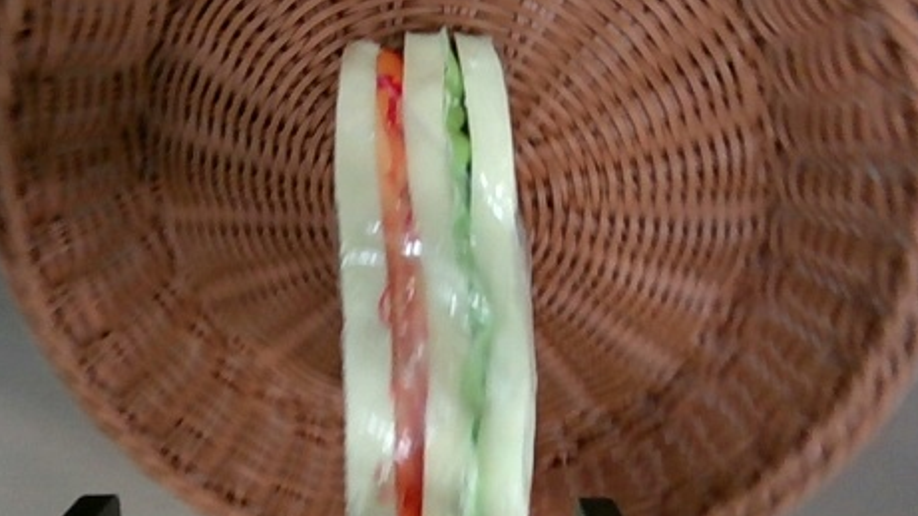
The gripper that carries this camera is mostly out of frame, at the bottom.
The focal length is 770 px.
Input: Robot, how far forward along the gripper's pointing direction is the basket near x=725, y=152 from your fingertips?
Output: 9.3 centimetres.
Input: I need to center on the basket. Shift left or right?
Output: Right.
